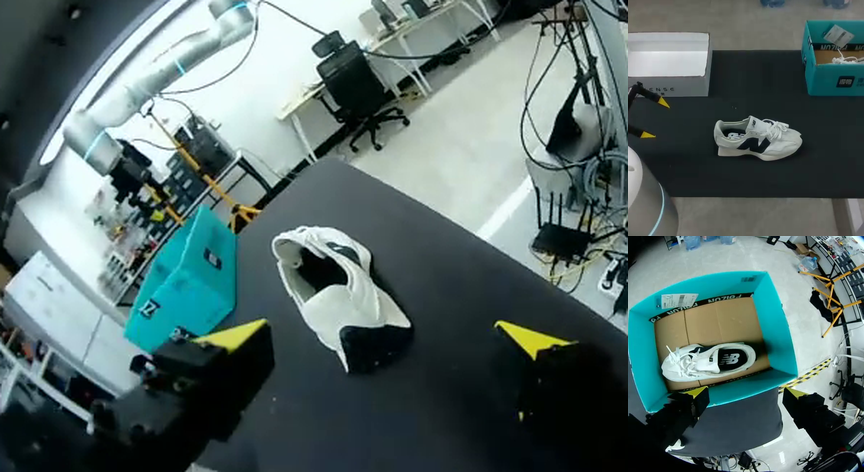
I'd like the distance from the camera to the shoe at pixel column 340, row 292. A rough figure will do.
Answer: 0.3 m
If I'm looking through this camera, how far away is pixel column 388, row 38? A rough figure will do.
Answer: 2.6 m
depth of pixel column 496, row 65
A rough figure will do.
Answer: 2.2 m
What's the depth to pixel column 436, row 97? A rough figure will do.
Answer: 2.6 m
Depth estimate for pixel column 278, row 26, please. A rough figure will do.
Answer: 2.7 m
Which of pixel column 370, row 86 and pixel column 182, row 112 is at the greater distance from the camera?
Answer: pixel column 182, row 112
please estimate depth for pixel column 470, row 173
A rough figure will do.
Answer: 1.6 m
